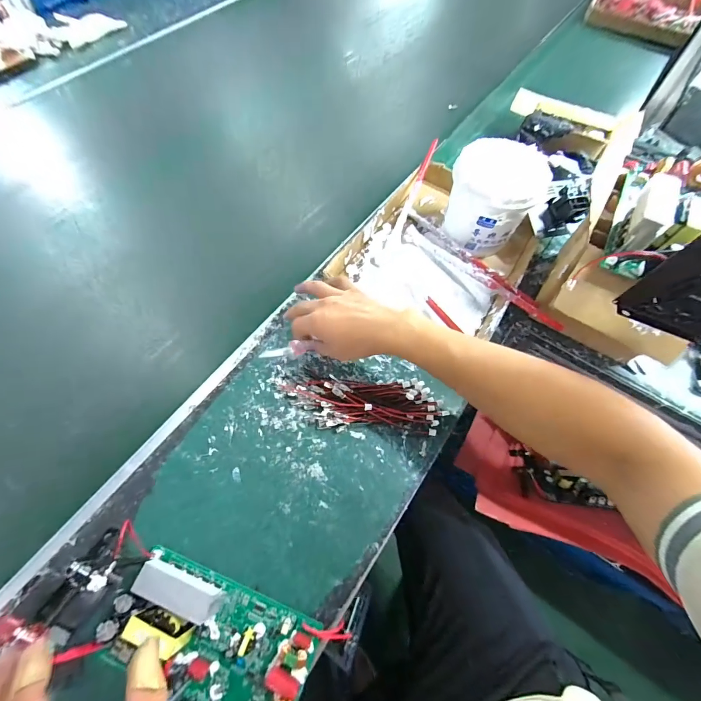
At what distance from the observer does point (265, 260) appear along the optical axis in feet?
3.673

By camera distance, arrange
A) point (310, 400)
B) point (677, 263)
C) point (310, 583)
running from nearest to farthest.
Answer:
point (677, 263) → point (310, 583) → point (310, 400)

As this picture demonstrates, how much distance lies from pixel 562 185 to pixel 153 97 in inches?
35.71

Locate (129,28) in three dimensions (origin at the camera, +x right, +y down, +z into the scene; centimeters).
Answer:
(-57.2, -83.2, 89.9)

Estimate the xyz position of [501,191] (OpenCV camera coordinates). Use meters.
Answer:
(0.198, -0.208, 0.455)

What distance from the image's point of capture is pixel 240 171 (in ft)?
3.234

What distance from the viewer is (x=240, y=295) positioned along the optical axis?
3.703ft

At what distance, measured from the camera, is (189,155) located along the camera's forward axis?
92.3 centimetres

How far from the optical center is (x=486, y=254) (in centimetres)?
54.7

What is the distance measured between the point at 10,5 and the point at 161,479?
4.077ft

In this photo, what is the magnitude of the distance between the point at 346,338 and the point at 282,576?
252 mm

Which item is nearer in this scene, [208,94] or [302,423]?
[302,423]

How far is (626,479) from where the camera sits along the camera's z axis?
26.7 cm

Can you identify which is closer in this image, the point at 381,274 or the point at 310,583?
the point at 310,583

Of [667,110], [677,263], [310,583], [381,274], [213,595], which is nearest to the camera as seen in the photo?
[677,263]

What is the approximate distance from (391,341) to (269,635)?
0.998ft

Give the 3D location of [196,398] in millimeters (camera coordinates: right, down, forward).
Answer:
(-196, 61, 443)

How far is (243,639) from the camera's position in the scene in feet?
1.050

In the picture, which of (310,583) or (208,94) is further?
(208,94)

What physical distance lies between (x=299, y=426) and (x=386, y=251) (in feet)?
0.993

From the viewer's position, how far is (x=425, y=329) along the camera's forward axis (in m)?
0.331

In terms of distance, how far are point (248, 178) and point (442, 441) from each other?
932 mm

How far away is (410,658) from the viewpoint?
46.8 cm
